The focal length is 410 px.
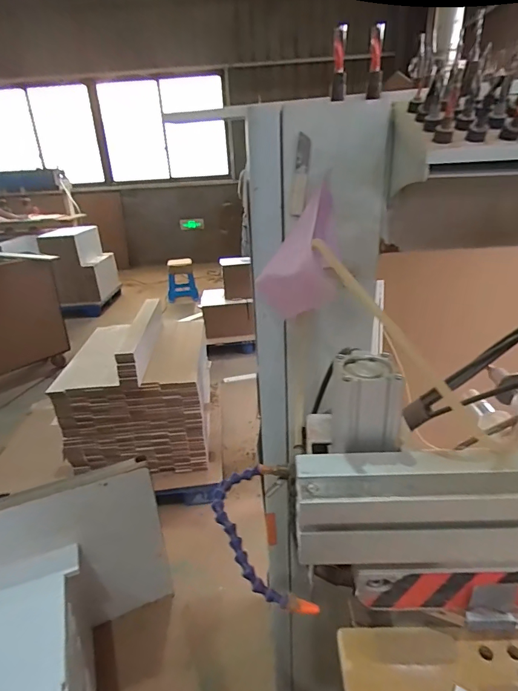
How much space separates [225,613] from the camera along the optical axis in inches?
57.25

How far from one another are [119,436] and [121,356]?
1.464ft

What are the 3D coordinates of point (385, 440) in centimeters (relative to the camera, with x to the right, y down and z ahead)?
(13.4, 10.1, 43.3)

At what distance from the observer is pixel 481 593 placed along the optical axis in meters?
0.430

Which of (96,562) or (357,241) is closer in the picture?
(357,241)

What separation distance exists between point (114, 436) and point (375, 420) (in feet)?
5.454

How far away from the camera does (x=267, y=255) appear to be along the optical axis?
60.7cm

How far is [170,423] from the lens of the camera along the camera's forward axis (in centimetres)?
183.7

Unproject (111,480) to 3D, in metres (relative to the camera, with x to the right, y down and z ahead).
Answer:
(-0.276, 0.254, 0.767)

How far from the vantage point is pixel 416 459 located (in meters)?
0.405

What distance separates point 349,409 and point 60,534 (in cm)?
64.5

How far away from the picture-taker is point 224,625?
1.451 metres

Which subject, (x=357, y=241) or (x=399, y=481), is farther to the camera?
(x=357, y=241)

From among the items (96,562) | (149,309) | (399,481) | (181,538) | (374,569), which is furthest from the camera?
(149,309)

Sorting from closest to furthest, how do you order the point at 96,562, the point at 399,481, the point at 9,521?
the point at 399,481, the point at 9,521, the point at 96,562

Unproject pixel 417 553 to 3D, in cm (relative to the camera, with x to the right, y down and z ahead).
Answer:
(16.6, 21.7, 42.7)

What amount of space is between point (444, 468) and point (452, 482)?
0.047 ft

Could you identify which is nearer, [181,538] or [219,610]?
[219,610]

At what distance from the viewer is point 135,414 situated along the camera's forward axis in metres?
1.816

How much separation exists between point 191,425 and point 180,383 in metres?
0.235

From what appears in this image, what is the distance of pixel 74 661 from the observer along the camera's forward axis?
2.146 feet

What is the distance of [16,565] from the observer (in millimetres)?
745

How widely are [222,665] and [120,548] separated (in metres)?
0.913
